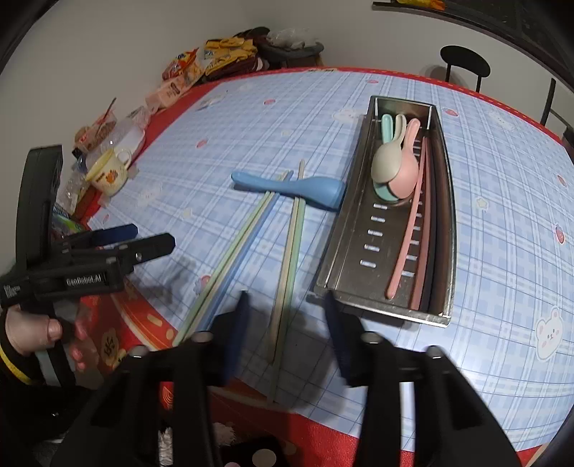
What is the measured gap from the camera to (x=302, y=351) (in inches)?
6.39

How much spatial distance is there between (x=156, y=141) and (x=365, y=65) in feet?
3.692

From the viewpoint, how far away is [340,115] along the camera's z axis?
307 mm

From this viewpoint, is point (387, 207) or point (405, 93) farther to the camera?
point (405, 93)

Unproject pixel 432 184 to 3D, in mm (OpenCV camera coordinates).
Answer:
(160, -59, 196)

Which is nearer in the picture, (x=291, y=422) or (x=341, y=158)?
(x=291, y=422)

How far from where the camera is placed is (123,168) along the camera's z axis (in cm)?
39.7

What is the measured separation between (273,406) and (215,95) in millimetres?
701

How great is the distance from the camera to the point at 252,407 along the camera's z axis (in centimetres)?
14.5

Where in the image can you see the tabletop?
[501, 223]

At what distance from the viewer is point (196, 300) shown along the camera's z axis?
21.1cm

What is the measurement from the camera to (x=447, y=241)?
0.446 ft

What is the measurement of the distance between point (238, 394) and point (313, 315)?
98mm

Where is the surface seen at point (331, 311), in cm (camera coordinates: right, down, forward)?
(2.2, 3.5, 10.2)

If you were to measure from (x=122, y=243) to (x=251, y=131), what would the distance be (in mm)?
294

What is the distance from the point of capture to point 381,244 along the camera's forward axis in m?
0.188

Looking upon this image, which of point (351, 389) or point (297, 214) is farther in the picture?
point (297, 214)

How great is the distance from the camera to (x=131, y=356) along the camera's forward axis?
61mm
